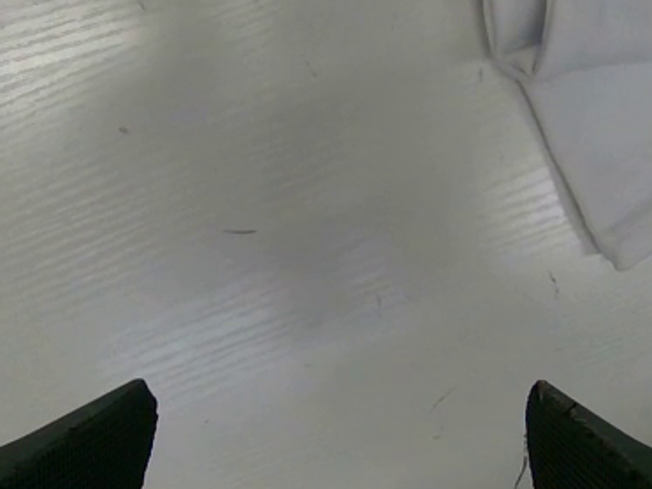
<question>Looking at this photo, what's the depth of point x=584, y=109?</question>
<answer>29.4 cm.</answer>
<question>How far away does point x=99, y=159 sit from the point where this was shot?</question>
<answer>26.2 cm.</answer>
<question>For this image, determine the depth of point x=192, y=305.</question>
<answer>28.6 cm.</answer>
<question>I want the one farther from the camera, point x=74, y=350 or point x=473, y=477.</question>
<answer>Point x=473, y=477.</answer>
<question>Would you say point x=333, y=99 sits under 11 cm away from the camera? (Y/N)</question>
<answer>N.</answer>
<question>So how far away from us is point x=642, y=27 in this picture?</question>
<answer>28.8 cm.</answer>
